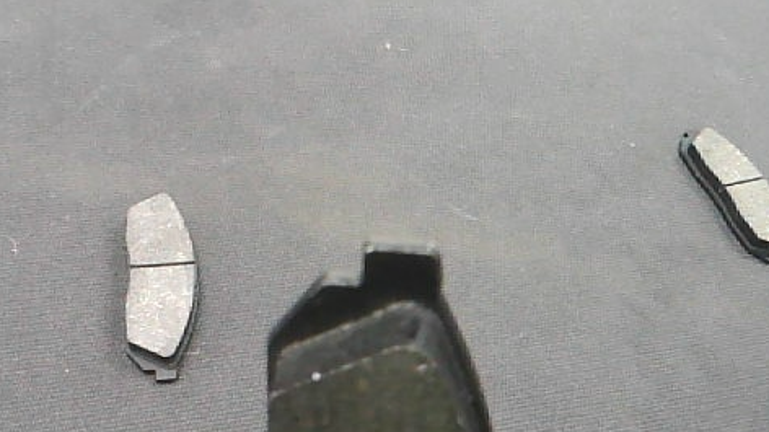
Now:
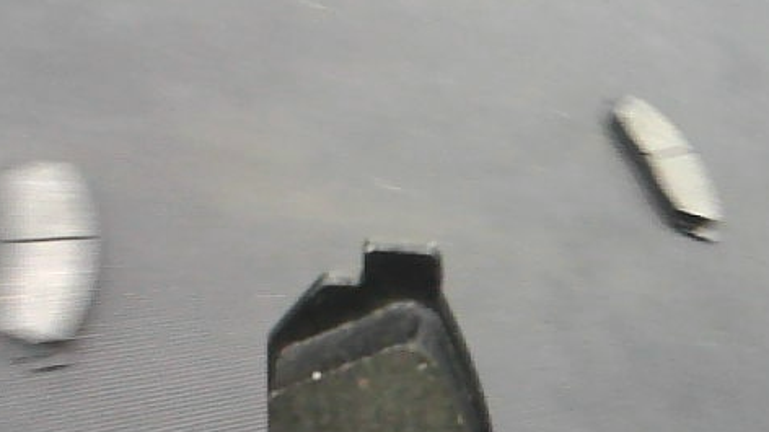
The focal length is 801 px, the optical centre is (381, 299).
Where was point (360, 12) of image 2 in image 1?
[439, 54]
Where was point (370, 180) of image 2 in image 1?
[451, 210]
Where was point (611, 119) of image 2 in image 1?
[684, 150]
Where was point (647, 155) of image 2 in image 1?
[721, 185]
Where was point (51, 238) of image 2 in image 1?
[161, 264]
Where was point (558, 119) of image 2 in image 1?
[632, 151]
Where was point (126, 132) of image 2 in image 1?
[226, 168]
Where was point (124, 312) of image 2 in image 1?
[226, 331]
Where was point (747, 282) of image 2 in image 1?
out of view
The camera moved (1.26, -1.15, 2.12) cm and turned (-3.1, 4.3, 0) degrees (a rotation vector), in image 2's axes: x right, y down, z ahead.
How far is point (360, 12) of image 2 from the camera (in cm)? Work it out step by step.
Match in image 1: (439, 54)
Lens distortion: small
Corrected for the turn = (439, 54) rotated by (3.1, -4.3, 0) degrees = (379, 6)
Shift in x = 379 - 360 = 19 px
Pixels from centre = 379 - 381 = -2 px
Depth = (focal length · move right - pixels from centre · move ahead) / shift = (801 · 1.26 - (-2) · 2.12) / 19 = (1009.26 - (-4.24)) / 19 = 1013.5 / 19 = 53.3 cm
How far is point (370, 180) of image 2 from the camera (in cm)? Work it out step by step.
Match in image 1: (451, 210)
Lens distortion: small
Corrected for the turn = (451, 210) rotated by (3.1, -4.3, 0) degrees = (391, 166)
Shift in x = 391 - 370 = 21 px
Pixels from centre = 391 - 381 = 10 px
Depth = (focal length · move right - pixels from centre · move ahead) / shift = (801 · 1.26 - 10 · 2.12) / 21 = (1009.26 - 21.2) / 21 = 988.06 / 21 = 47.1 cm
